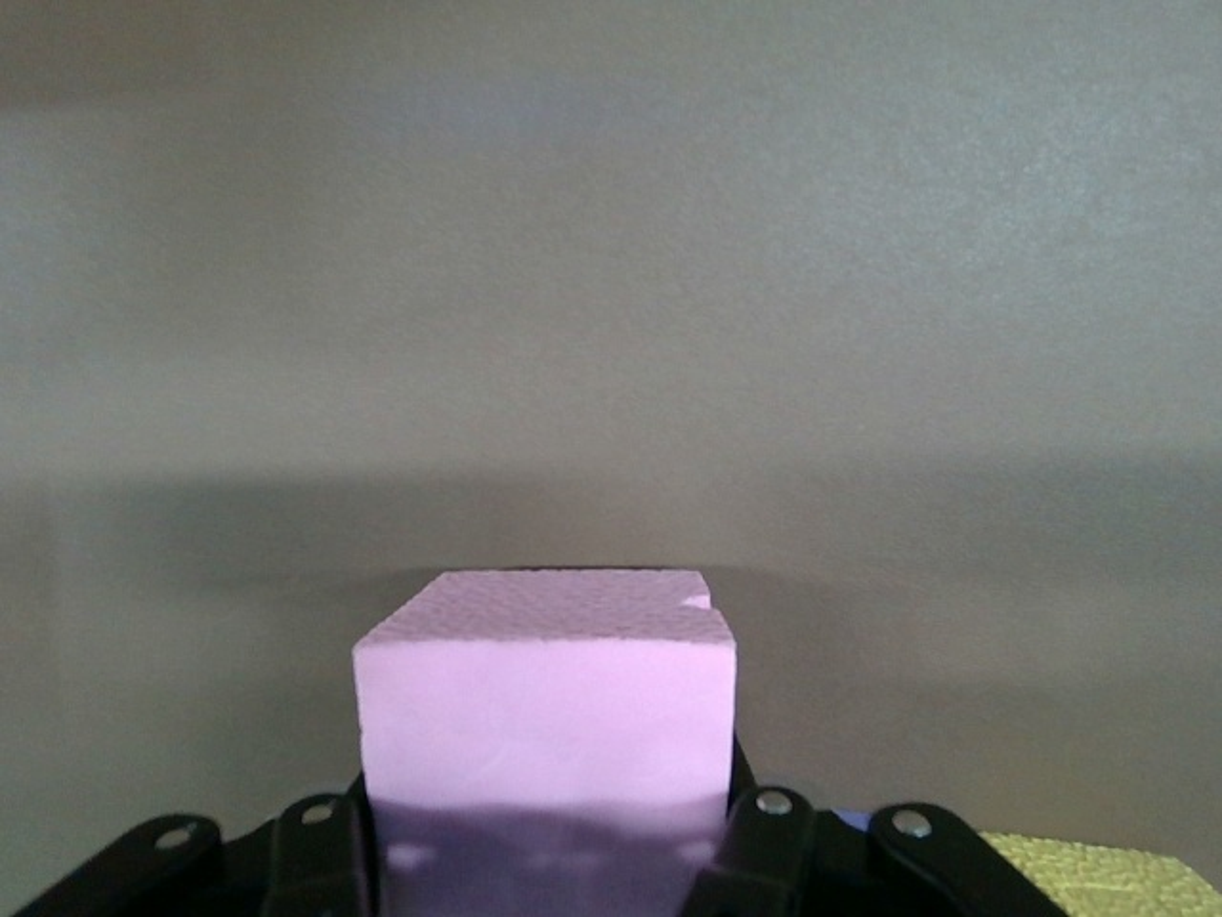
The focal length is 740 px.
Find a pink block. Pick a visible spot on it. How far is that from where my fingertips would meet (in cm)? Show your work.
Where the fingertips would meet: at (566, 731), depth ≈ 16.4 cm
Pink block: at (548, 707), depth ≈ 10.9 cm
Forward = object depth - fingertip depth = 10.9 - 16.4 = -5.5 cm
Right of the fingertips ≈ 0.1 cm
Down from the fingertips ≈ -2.3 cm
Distance = √(forward² + right² + down²) = √((-5.5)² + 0.1² + (-2.3)²) = 6.0 cm
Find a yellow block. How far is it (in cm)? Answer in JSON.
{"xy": [1089, 879], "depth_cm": 18.5}
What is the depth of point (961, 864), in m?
0.097
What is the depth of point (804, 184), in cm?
17.6
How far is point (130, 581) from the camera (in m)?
0.201
